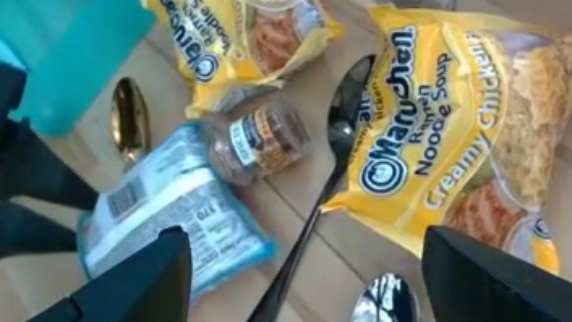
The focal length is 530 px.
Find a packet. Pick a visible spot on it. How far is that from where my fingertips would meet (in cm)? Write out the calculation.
Where the fingertips would meet: at (320, 257), depth ≈ 10.9 cm
Packet: at (472, 83), depth ≈ 25.2 cm
Ahead = object depth - fingertip depth = 25.2 - 10.9 = 14.3 cm
Right of the fingertips ≈ 8.7 cm
Down from the fingertips ≈ -5.9 cm
Straight-line distance = √(ahead² + right² + down²) = √(14.3² + 8.7² + (-5.9)²) = 17.7 cm
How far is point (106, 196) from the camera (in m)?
0.37
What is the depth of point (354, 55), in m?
0.35
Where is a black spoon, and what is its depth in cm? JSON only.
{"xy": [342, 118], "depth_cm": 31.8}
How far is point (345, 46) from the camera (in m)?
0.36
